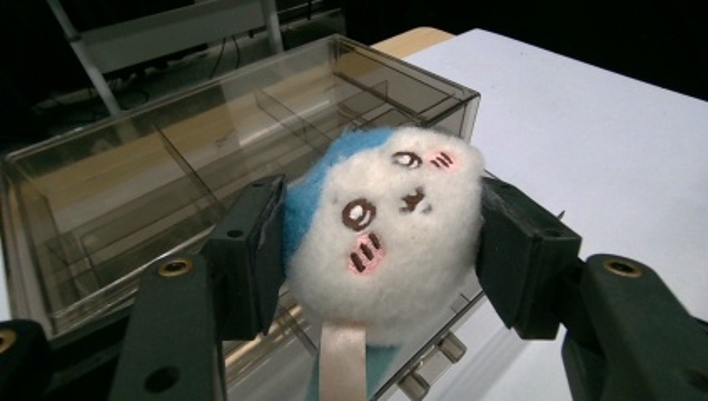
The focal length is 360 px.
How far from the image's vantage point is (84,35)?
1249 mm

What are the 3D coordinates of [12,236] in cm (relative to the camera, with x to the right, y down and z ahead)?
(-13.9, 1.4, 14.6)

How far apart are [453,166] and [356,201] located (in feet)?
0.084

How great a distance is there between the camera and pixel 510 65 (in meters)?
0.451

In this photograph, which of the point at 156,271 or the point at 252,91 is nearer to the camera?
the point at 156,271

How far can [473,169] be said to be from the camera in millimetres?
88

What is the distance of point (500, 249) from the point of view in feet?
0.267

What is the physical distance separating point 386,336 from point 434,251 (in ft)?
0.070

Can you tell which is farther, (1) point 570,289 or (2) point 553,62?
(2) point 553,62

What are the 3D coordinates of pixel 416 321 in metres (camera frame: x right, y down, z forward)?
(0.014, 0.026, 0.079)

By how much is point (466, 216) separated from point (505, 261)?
1.3 centimetres

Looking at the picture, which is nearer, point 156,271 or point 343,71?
point 156,271

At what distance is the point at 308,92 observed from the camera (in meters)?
0.277

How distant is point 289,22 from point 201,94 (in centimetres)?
229.5

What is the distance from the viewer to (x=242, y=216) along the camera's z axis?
0.252ft

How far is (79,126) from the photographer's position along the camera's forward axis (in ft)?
5.107

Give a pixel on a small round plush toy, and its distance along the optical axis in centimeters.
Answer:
(386, 231), 7.6 centimeters

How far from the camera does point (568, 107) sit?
1.255ft
